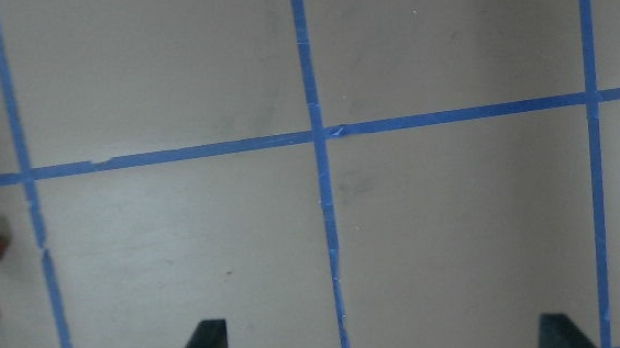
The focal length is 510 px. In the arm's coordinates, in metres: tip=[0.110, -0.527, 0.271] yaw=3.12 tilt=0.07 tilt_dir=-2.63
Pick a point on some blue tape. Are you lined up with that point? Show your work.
Blue tape: pixel (331, 226)
Spot straight below the gripper: (340, 191)
Offset right in the picture: about -0.009 m
Offset up in the picture: about -0.030 m
Picture right, in the arm's axes = (cos(yaw), sin(yaw)) = (cos(3.12), sin(3.12)) = (-1.000, 0.022)
Picture up, in the arm's axes = (-sin(yaw), cos(yaw)) = (-0.022, -1.000)
Move = offset right * picture right + offset up * picture up = -0.009 * (-1.000, 0.022) + (-0.030) * (-0.022, -1.000) = (0.010, 0.030) m
Target = tip + move = (0.110, -0.527) + (0.010, 0.030) = (0.120, -0.497) m
Length of the move = sqrt(0.010^2 + 0.030^2) = 0.032 m
Lined up (within 0.02 m)? 0.032 >= 0.02, so no
